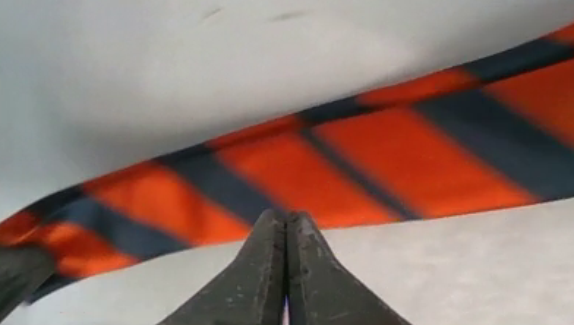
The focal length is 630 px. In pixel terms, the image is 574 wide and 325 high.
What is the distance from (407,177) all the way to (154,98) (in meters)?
0.11

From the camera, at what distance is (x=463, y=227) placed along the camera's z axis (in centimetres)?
19.5

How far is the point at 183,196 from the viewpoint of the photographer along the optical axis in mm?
238

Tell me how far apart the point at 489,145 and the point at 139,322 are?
187 millimetres

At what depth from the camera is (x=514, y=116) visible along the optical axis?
17.0 centimetres

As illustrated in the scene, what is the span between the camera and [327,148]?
0.665ft

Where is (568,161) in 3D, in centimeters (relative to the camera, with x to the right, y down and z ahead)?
(7.5, 0.0, 16.7)

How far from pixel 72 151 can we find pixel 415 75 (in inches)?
6.55

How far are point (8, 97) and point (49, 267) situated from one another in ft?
0.31

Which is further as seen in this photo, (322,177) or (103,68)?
(103,68)

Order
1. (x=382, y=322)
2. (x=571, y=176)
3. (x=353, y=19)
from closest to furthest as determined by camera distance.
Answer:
(x=382, y=322) → (x=571, y=176) → (x=353, y=19)

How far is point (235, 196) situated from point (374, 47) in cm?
7.4

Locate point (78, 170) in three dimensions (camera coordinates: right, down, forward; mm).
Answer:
(-94, 4, 285)

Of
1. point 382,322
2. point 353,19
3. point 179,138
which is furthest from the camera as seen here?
point 179,138

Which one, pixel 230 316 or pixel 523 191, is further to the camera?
pixel 523 191

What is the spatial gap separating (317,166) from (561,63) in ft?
0.26

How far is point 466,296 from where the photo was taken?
0.20 m

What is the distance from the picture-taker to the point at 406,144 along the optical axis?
0.19 m

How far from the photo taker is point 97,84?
0.26 meters

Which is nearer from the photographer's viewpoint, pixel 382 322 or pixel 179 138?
pixel 382 322

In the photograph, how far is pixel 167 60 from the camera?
9.47 inches

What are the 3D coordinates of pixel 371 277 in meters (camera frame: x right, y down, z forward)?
(0.029, 0.039, 0.218)

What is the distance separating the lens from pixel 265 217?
0.14 metres
